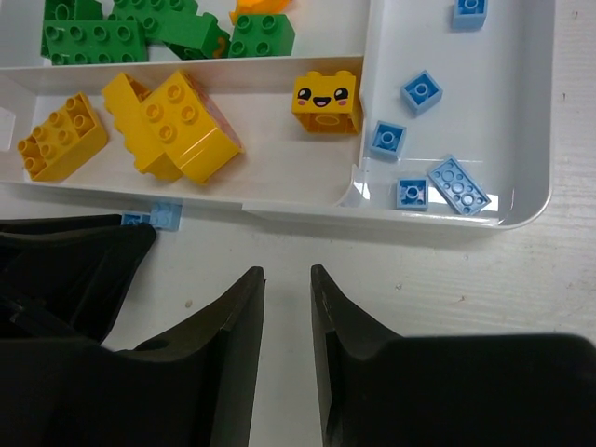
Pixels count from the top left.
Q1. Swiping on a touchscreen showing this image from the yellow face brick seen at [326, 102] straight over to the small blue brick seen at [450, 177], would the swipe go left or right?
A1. right

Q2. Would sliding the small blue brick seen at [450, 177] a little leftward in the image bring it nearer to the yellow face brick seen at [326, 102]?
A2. yes

